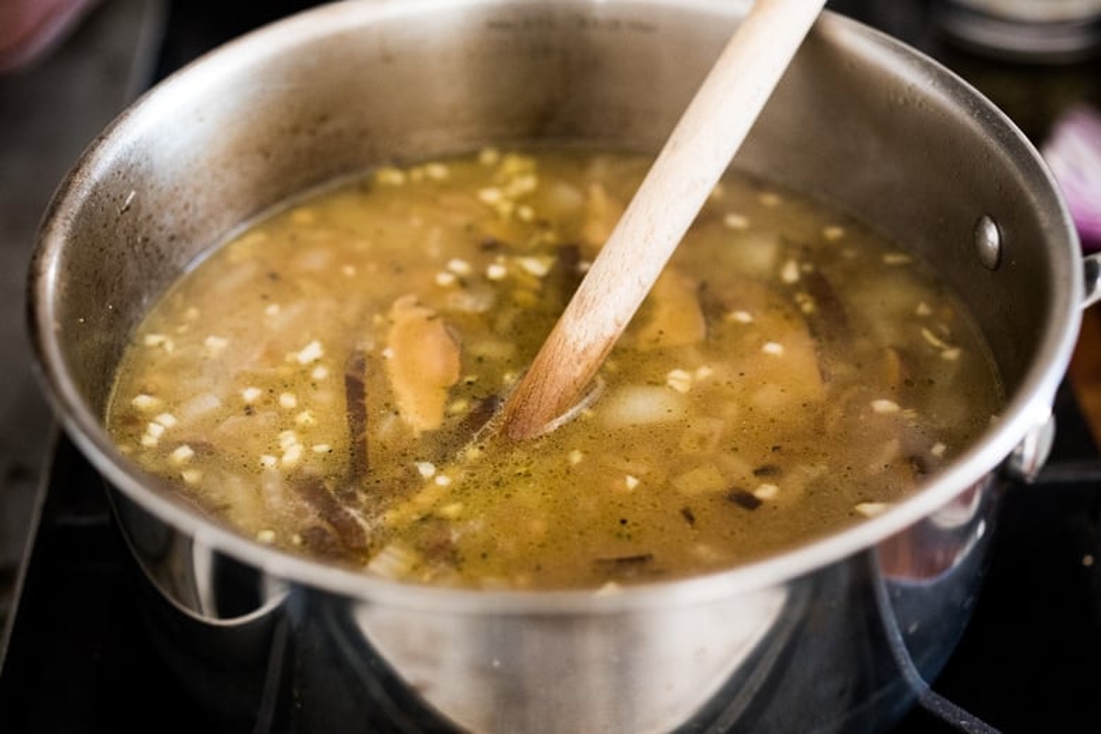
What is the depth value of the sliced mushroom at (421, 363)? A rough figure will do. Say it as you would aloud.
fifty-one centimetres
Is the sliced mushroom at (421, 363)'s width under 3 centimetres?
yes
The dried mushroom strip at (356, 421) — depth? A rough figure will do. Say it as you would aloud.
forty-nine centimetres
